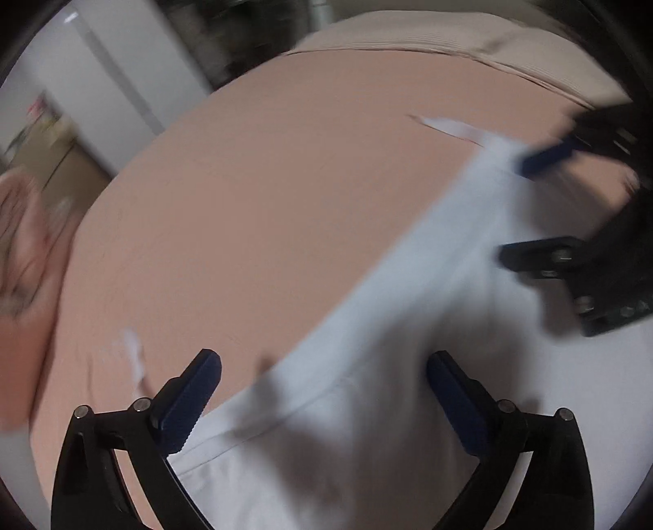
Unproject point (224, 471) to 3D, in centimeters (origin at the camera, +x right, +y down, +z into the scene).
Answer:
(-4.6, 9.0, 8.3)

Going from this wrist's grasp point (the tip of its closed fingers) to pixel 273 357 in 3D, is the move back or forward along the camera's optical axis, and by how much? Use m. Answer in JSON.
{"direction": "back", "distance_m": 0.027}

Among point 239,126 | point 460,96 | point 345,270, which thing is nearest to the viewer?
point 345,270

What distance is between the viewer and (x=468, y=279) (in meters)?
0.093

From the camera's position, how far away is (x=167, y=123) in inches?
40.76

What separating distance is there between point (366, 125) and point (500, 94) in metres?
0.153

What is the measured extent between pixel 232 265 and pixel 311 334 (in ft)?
0.216

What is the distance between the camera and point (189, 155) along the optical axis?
0.857 ft

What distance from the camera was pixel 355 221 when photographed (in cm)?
12.5

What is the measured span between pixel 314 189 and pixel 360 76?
0.690 feet

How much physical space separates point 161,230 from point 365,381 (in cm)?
21.2

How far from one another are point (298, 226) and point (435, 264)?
75 millimetres

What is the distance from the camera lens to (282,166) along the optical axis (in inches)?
6.72

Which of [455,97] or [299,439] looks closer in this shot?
[299,439]

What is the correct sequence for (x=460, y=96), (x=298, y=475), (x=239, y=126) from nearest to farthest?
(x=298, y=475)
(x=460, y=96)
(x=239, y=126)

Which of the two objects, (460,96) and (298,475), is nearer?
(298,475)

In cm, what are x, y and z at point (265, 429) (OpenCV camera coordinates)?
(-2.5, 6.4, 8.9)

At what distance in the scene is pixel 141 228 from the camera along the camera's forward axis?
215 mm

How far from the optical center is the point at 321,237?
127 mm

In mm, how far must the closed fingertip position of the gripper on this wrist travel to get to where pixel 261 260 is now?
55

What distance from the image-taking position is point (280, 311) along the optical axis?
0.374ft

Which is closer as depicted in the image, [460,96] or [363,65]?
[460,96]

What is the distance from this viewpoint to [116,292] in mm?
179

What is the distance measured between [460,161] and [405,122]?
6.0 centimetres

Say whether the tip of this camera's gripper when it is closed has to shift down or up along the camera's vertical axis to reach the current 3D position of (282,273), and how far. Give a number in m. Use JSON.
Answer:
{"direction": "up", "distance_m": 0.036}

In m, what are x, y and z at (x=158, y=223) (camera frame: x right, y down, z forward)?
(-0.160, -0.051, 0.202)

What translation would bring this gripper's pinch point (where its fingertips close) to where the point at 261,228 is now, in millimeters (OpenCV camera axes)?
(-37, -63, 14)
